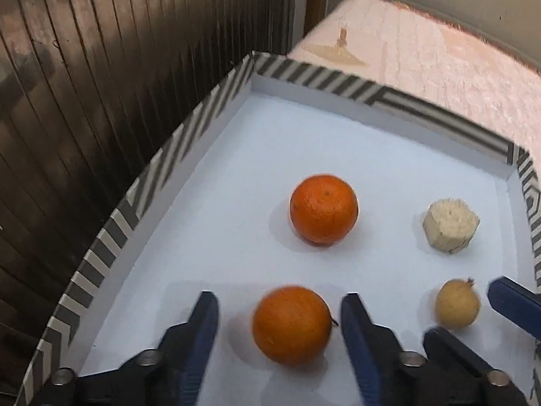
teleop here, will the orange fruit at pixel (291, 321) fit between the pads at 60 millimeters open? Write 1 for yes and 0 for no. 1
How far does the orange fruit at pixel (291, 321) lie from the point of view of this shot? 106 millimeters.
